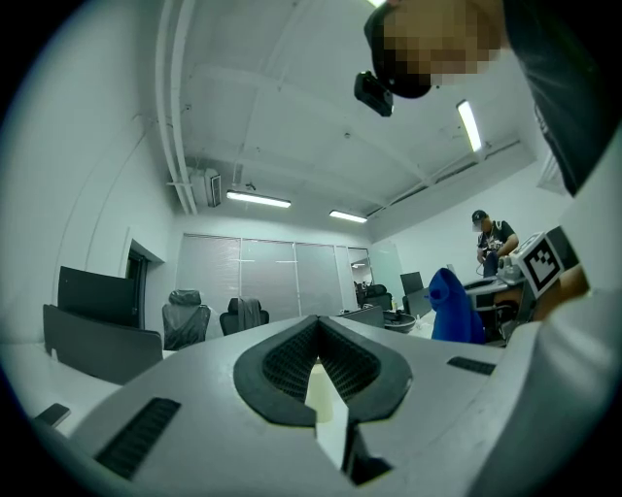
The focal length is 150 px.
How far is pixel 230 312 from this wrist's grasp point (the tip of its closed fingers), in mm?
1589

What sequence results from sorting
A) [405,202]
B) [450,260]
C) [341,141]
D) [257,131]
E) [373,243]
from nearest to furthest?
[257,131] < [341,141] < [450,260] < [405,202] < [373,243]

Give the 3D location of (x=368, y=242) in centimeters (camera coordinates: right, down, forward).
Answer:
(182.5, -11.4, 471.5)

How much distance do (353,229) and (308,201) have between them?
1664 mm

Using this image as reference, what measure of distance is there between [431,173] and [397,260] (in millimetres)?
2504

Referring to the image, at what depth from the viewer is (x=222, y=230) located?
264.4 cm

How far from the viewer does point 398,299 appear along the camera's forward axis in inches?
143.54

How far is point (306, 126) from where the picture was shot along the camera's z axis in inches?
76.14

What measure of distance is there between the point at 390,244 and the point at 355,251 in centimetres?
110.2

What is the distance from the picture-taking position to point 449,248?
107.83 inches

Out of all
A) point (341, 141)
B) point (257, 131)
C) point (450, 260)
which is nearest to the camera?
point (257, 131)

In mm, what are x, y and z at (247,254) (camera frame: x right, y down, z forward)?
(-1328, 184, 2764)

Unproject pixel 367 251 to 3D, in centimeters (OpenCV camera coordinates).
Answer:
(175.9, 20.7, 462.9)

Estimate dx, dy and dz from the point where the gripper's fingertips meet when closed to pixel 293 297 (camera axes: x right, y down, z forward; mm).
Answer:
(-445, 1029, 2817)

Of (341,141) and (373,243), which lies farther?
(373,243)

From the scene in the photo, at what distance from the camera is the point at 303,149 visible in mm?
2367

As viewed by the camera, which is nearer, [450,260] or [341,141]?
[341,141]

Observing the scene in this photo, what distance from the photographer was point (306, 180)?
9.563 feet

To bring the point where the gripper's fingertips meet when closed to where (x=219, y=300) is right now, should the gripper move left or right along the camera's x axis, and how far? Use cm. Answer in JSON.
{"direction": "left", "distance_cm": 170.0}

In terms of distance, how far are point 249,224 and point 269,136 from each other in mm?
1774

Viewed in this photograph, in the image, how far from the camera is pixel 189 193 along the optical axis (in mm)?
1912

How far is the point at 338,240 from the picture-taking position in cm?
405.3

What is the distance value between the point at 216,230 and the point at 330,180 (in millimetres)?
2616

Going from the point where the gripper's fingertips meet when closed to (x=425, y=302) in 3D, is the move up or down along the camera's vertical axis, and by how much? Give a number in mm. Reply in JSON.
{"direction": "down", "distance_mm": 511}

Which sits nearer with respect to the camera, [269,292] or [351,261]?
[269,292]

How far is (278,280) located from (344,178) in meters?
2.694

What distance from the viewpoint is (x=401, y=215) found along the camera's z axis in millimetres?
3902
